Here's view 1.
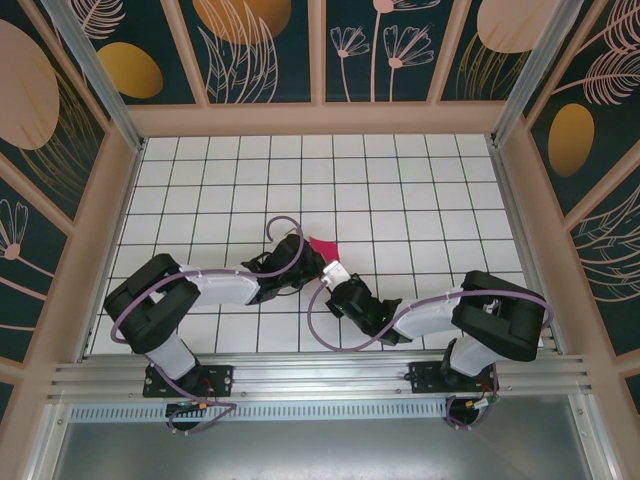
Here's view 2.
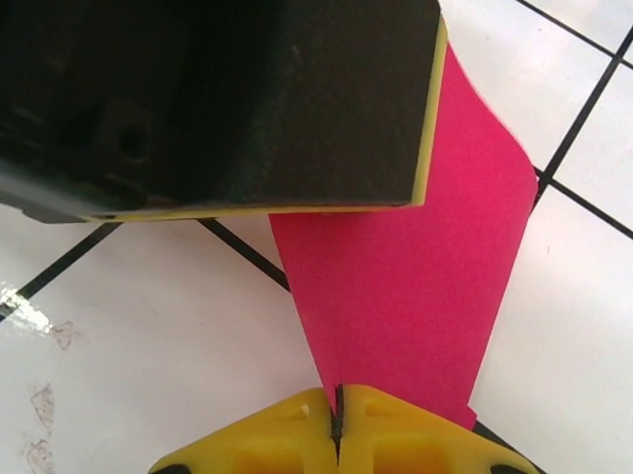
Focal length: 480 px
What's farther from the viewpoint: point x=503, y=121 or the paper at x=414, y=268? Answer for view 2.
Point x=503, y=121.
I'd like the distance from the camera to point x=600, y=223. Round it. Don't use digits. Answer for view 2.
Seven inches.
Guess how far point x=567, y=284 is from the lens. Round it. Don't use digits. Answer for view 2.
Six inches.
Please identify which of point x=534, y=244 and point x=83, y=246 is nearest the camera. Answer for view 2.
Point x=83, y=246.
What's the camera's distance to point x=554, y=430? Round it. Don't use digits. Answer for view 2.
Five inches.
